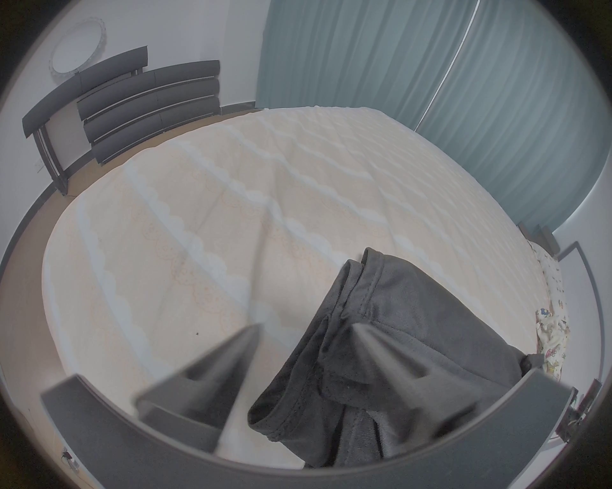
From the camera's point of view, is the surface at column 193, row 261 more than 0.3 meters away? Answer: No.
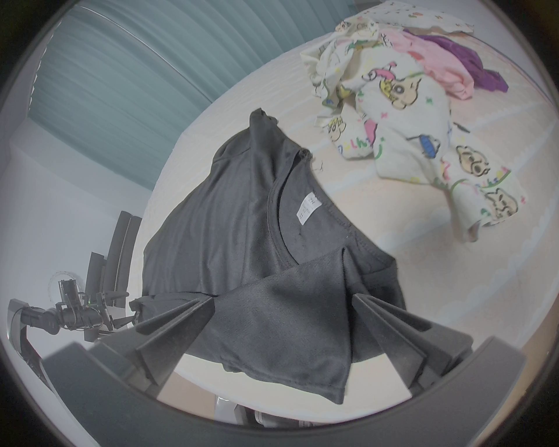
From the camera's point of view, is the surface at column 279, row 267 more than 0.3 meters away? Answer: No.
